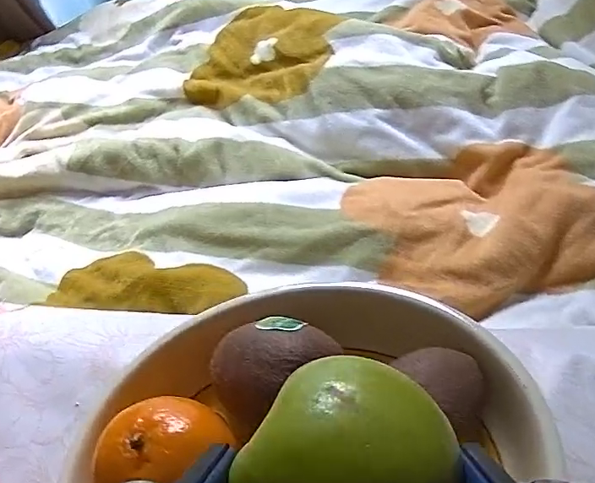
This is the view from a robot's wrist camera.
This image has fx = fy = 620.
Which of pixel (79,457) or pixel (488,29) is the shorter distance from the camera? Format: JSON
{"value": "pixel (79,457)"}
Depth estimate for pixel (323,168), please. (Unit: mm) Format: JSON
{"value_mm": 739}
Checking: how far is pixel (547,57) from my camera right now (mm)? Format: JSON
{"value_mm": 771}
Give the depth of pixel (73,132) relative to the camera. (Unit: mm) Format: JSON
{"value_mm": 959}
Can you tell how far pixel (178,74) is from the camera (mm)? Format: JSON
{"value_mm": 985}
How far does pixel (263,237) lie from the point of view of this shot (mm)? Format: JSON
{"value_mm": 651}
